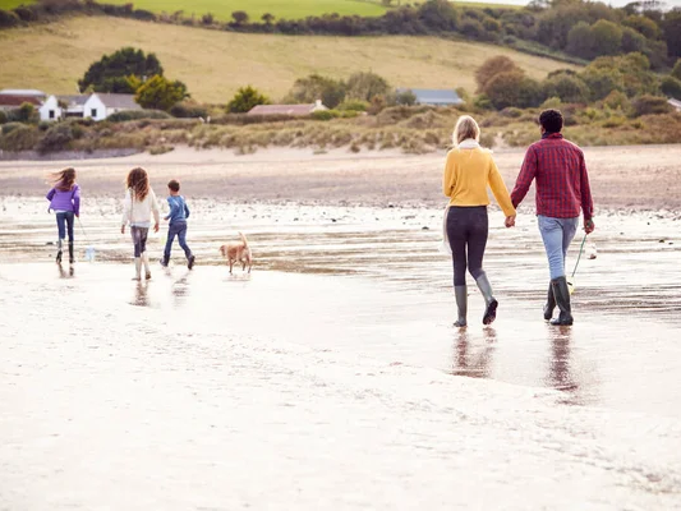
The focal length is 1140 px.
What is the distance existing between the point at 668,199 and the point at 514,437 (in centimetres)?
1969

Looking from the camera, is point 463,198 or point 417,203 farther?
point 417,203

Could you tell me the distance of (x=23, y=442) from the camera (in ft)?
20.5

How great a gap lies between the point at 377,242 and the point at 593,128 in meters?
40.0

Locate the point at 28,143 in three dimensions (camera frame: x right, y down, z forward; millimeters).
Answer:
(-21065, -7554, 77176)

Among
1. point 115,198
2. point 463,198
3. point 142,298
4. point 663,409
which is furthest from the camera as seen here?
point 115,198

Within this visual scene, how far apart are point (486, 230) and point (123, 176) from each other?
36244 millimetres

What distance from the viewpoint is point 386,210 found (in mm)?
25844

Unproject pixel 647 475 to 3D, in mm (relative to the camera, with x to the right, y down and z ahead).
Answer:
(1427, 1026, 5317)

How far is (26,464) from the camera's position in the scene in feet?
19.0

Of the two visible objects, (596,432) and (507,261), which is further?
(507,261)

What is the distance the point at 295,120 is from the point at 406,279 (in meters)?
55.6

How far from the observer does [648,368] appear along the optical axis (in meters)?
7.74

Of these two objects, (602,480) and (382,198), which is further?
(382,198)

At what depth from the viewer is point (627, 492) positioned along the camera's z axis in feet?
16.7

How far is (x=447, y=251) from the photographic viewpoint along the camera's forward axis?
10.1m

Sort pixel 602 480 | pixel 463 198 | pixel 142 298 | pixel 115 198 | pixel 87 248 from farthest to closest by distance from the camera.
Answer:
pixel 115 198, pixel 87 248, pixel 142 298, pixel 463 198, pixel 602 480

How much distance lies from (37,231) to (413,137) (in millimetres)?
32538

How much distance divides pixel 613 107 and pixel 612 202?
46.4 meters

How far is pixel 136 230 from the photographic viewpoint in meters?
14.4

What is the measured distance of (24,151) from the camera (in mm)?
77050

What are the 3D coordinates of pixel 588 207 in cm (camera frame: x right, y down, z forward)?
(217, -42, 1000)

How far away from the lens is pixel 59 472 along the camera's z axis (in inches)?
222
